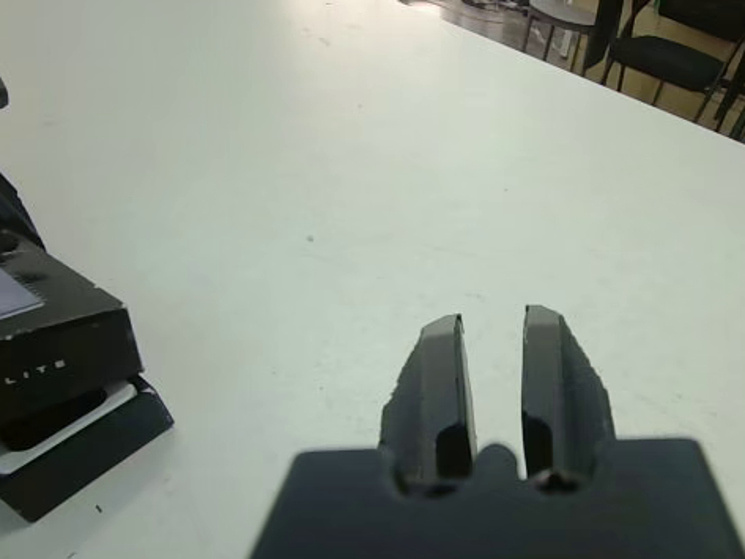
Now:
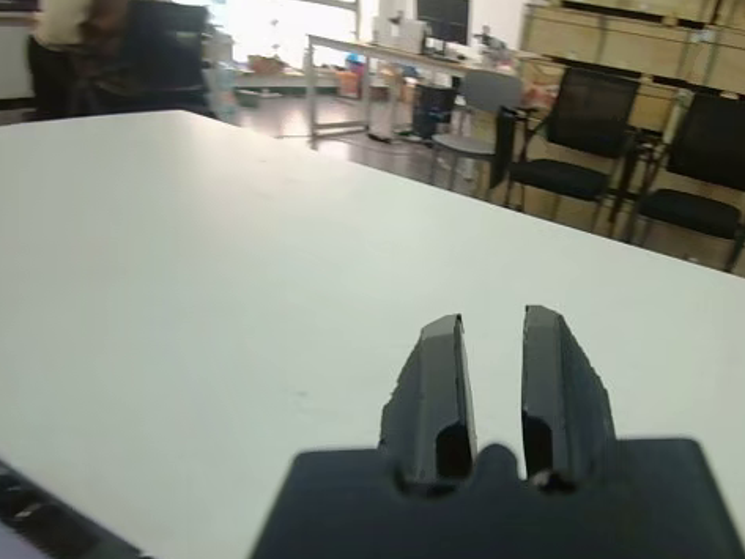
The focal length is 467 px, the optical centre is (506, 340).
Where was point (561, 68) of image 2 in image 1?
out of view
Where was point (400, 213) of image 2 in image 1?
[463, 72]
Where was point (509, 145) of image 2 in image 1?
[614, 17]
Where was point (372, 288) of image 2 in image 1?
[413, 147]
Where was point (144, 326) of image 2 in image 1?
[181, 157]
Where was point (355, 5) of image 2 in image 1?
out of view
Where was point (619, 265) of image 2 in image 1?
[699, 155]
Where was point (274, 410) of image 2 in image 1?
[289, 251]
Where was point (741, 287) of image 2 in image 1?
out of view
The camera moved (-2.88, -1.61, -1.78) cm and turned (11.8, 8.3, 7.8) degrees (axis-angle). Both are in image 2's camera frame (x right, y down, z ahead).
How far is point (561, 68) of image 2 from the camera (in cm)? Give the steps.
In image 1: out of view, so can't triangulate
Estimated depth ≈ 276.3 cm
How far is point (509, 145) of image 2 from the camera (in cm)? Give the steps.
In image 1: (614, 17)
Lens distortion: small
With the camera's turn undone = (614, 17) rotated by (-11.8, -8.3, -7.8) degrees = (504, 141)
Parallax in x = 504 − 509 = -5 px, too small to triangulate
Estimated depth ≈ 234.7 cm
